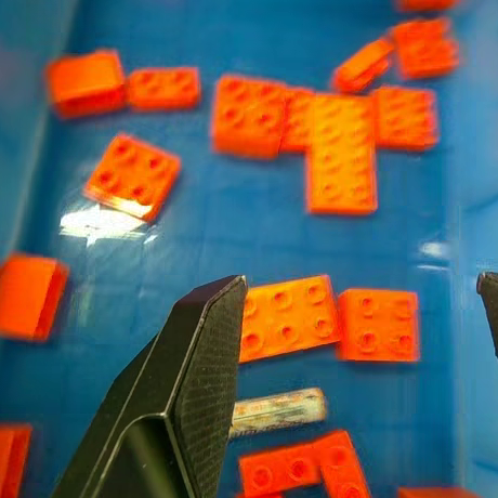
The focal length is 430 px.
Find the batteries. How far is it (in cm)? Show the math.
Position in the image: (279, 410)
Endpoints: (273, 395), (279, 428)
Size in pixels = √((279 − 273)² + (428 − 395)²) = 34 px
Real size ≈ 1.3 cm
Depth = focal length × real size / size in pixels = 430 × 1.3 / 34 = 16.4 cm
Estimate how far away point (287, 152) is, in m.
0.207
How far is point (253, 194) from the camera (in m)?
0.197
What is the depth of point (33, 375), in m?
0.160
